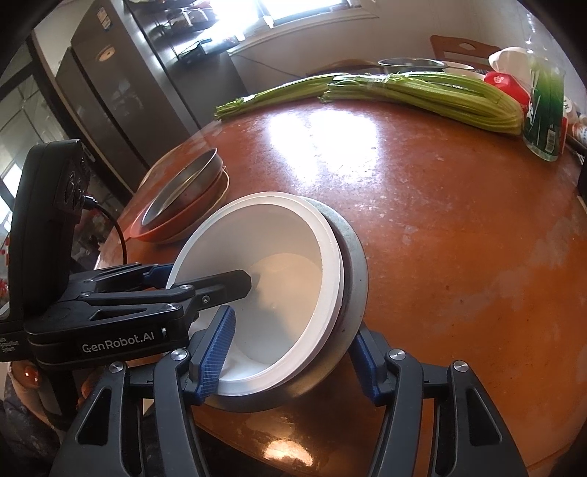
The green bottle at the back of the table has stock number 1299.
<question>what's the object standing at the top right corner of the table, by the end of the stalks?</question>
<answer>It's a clear and green bottle.</answer>
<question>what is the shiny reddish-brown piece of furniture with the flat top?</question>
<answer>Table</answer>
<question>Tell me the distance from the viewpoint to the point at (113,272). Use m. Answer in JSON.</question>
<answer>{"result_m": 0.136}</answer>
<question>What's the depth of the grey bowl near (352,265) in this frame? Use m. Answer in JSON.</question>
<answer>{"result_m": 0.102}</answer>
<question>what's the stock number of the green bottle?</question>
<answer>Stock number 1299</answer>
<question>Tell me the distance between the camera and the point at (324,182). Use m. Answer in JSON.</question>
<answer>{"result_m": 0.235}</answer>
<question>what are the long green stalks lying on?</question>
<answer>The long green stalks are lying on the table.</answer>
<question>How far from the point at (385,94) is the white bowls near (278,279)? Use m. Answer in JSON.</question>
<answer>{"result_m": 0.381}</answer>
